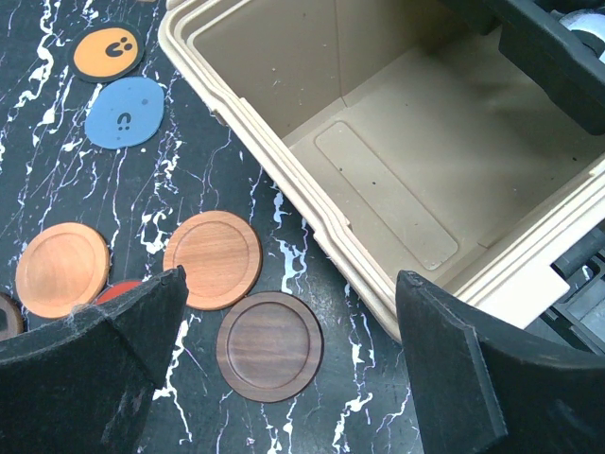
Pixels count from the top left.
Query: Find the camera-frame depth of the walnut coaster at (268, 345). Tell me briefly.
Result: It's roughly 337 mm from the lens.
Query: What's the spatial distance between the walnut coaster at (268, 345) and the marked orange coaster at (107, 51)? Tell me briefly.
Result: Somewhere around 370 mm.
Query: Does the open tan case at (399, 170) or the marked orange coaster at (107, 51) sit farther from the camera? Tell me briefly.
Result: The marked orange coaster is the more distant one.
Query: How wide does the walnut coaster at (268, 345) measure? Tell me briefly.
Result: 89 mm or so.
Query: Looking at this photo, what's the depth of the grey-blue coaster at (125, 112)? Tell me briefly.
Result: Roughly 427 mm.
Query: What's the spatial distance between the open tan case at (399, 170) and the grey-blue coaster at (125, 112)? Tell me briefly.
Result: Approximately 289 mm.
